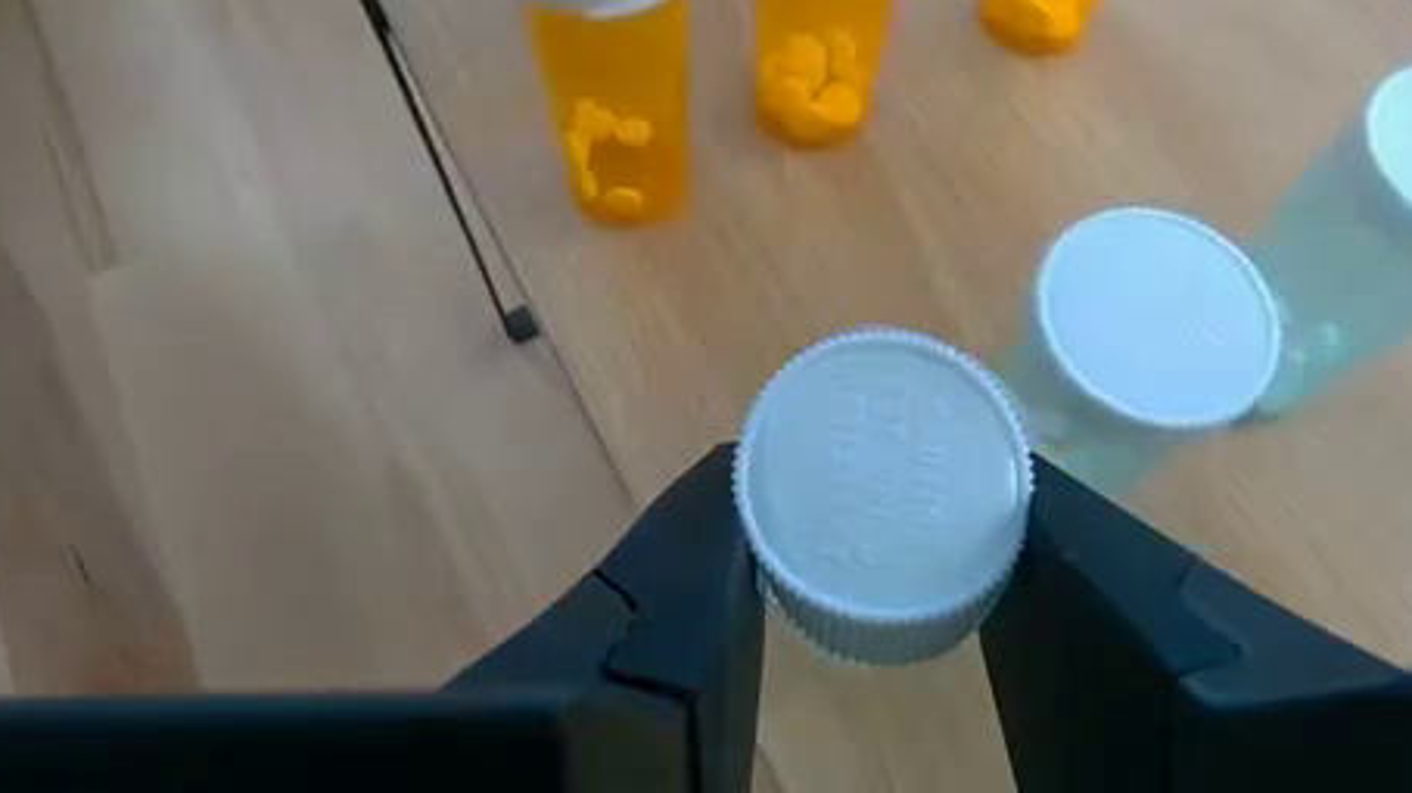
Operator: In this image, is the white cap at 884,458 narrower than 0.01 metres?
A. No
B. Yes
Robot: A
